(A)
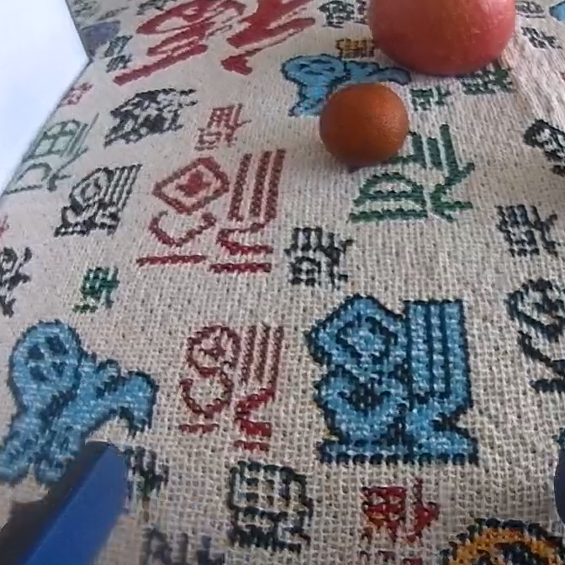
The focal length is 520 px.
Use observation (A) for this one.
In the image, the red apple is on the right.
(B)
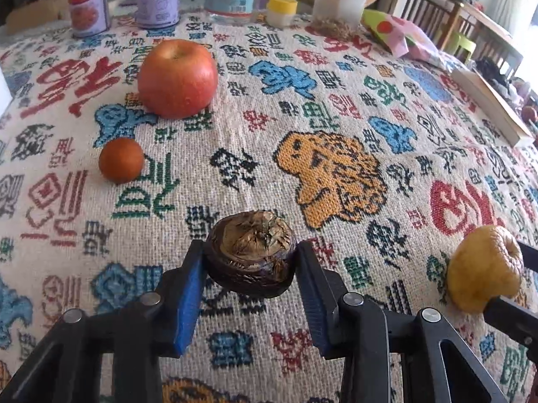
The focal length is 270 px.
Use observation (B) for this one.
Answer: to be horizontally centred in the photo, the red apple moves right.
